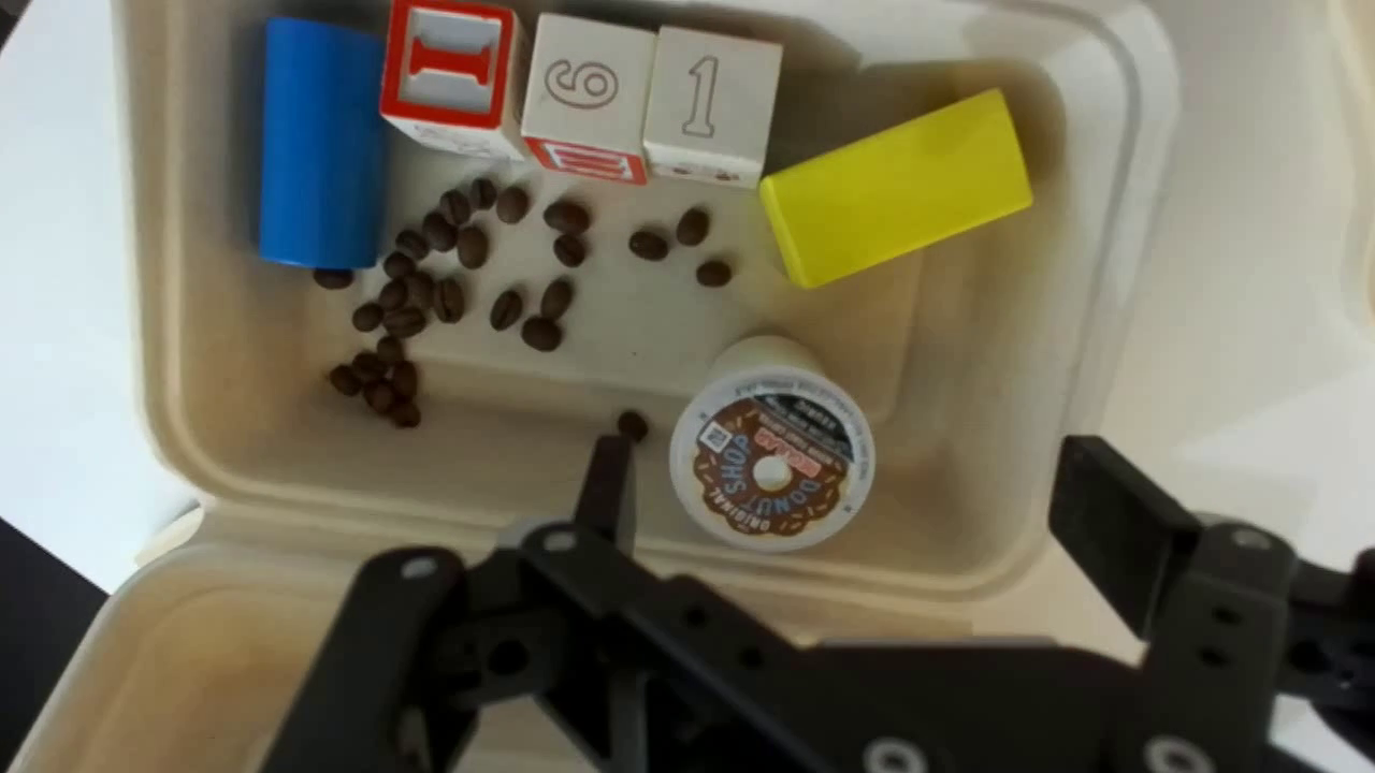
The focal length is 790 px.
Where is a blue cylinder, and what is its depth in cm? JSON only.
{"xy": [321, 145], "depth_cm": 20.2}
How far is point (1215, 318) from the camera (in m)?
0.230
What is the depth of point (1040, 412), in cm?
20.2
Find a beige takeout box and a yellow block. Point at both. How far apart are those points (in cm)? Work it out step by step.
Beige takeout box: pixel (173, 321), depth: about 20.0 cm
Yellow block: pixel (897, 187), depth: about 19.1 cm
Gap in the image plane: about 18.4 cm
Depth gap = 20.0 - 19.1 = 0.9 cm
Distance = sqrt(gap in the image plane^2 + depth gap^2) = sqrt(18.4^2 + 0.9^2) = 18.4 cm
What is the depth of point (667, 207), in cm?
22.4
